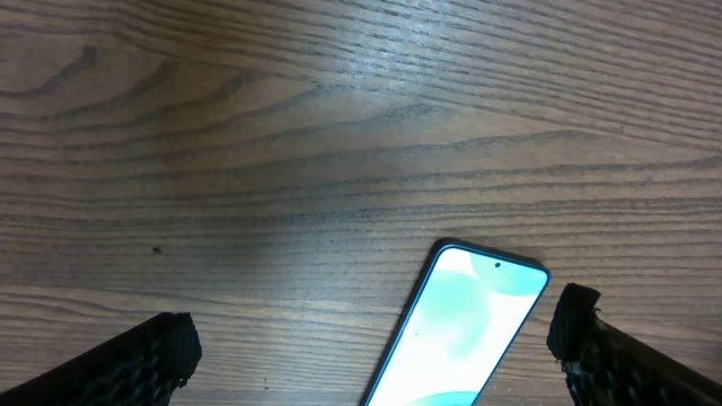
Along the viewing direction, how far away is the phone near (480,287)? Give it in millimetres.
Around 212 mm.

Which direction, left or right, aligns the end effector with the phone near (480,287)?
Right.

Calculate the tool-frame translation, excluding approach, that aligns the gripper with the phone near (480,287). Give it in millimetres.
69 mm to the right, then 64 mm down.

